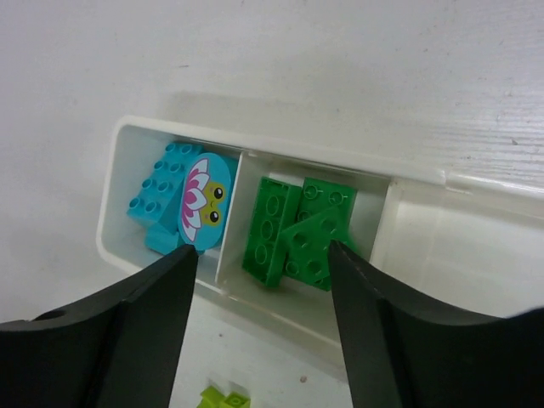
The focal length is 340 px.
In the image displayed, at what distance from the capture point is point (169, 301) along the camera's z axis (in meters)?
0.11

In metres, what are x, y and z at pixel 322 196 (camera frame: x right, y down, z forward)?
(0.029, -0.006, 0.198)

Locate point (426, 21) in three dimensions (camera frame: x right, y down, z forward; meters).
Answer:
(0.086, -0.104, 0.187)

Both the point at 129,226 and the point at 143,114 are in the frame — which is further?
the point at 143,114

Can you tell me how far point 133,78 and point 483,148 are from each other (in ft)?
0.92

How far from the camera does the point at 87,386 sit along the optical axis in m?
0.07

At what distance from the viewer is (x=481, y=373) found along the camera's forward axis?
4.6 cm

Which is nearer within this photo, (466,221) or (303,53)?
(466,221)

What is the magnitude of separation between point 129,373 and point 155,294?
0.02 metres

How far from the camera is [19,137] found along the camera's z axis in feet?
1.30

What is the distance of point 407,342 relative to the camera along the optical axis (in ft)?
0.21

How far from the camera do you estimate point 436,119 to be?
0.605 feet

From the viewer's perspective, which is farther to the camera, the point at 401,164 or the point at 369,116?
the point at 369,116

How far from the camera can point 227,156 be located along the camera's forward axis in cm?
22.2

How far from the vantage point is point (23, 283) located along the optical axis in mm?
392

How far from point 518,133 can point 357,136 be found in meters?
0.08

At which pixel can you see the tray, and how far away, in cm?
[119, 183], 22.6 cm

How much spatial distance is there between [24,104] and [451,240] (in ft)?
1.52
